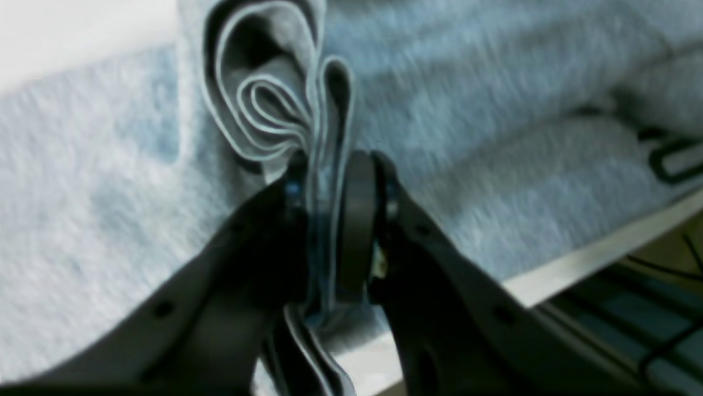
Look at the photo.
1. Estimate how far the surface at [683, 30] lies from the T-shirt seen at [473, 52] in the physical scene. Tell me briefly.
97 millimeters or so.
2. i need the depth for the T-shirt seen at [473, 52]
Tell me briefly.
The depth is 153 millimeters.
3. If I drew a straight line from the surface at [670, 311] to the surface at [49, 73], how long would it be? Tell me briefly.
~357 millimeters
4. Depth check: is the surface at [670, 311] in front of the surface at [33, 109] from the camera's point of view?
no
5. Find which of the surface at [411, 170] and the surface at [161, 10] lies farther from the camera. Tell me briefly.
the surface at [161, 10]
